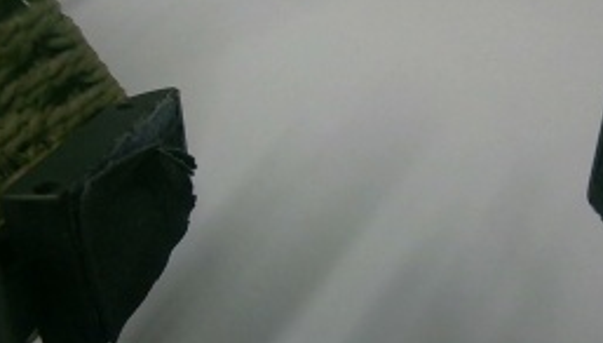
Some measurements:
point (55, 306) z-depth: 7.5 cm
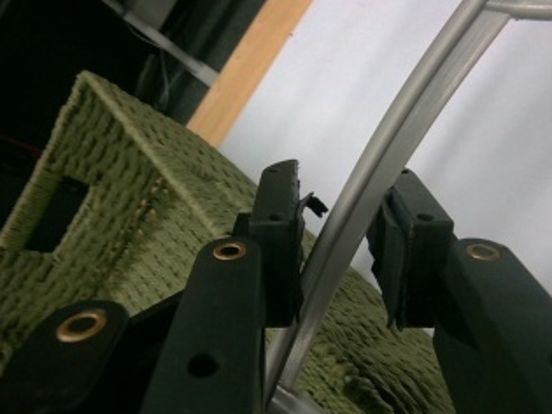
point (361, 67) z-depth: 29.8 cm
